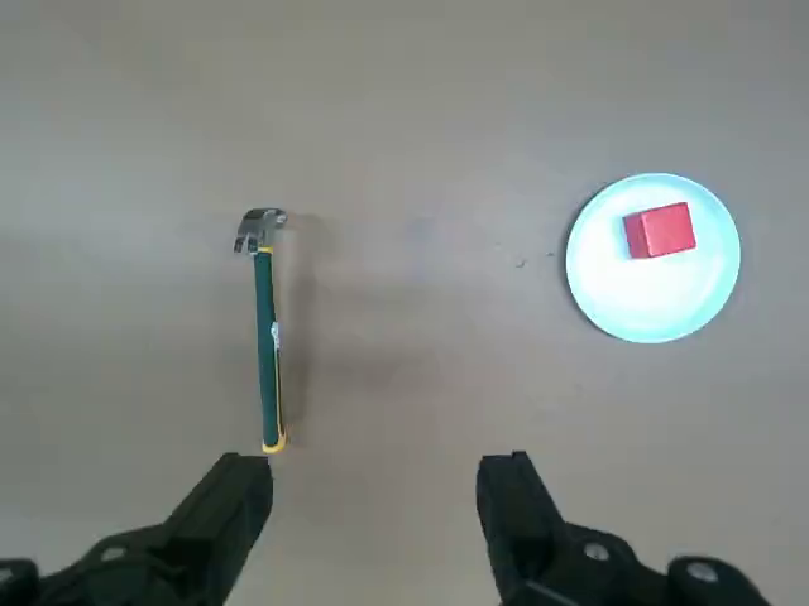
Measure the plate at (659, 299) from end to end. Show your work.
Physical size ≈ 18.4 cm
Opposite edges: (566, 258), (740, 258)
Size in the image = 740 - 566 = 174 px
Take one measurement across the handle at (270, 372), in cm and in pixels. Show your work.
Physical size ≈ 24.1 cm
Opposite edges: (263, 247), (275, 452)
Size in the image = sqrt((275 - 263)^2 + (452 - 247)^2) = 205 px
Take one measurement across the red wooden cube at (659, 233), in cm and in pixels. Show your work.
Physical size ≈ 4.7 cm
Opposite edges: (653, 208), (664, 253)
Size in the image = sqrt((664 - 653)^2 + (253 - 208)^2) = 46 px
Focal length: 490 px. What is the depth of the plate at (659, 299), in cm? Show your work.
Distance = focal length * physical size / size in the image = 490 * 18.4 / 174 = 51.8 cm
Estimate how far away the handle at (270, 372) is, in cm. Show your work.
Distance = focal length * physical size / size in the image = 490 * 24.1 / 205 = 57.6 cm
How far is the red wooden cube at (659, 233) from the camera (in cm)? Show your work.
Distance = focal length * physical size / size in the image = 490 * 4.7 / 46 = 50.1 cm
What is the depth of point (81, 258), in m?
0.59
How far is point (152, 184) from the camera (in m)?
0.58
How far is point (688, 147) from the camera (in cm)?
53.3
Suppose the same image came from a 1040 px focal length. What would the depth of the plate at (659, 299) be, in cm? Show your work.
Distance = focal length * physical size / size in the image = 1040 * 18.4 / 174 = 110.0 cm
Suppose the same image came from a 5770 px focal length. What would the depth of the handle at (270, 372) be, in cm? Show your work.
Distance = focal length * physical size / size in the image = 5770 * 24.1 / 205 = 678.3 cm
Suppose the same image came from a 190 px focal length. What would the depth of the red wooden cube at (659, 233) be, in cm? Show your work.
Distance = focal length * physical size / size in the image = 190 * 4.7 / 46 = 19.4 cm
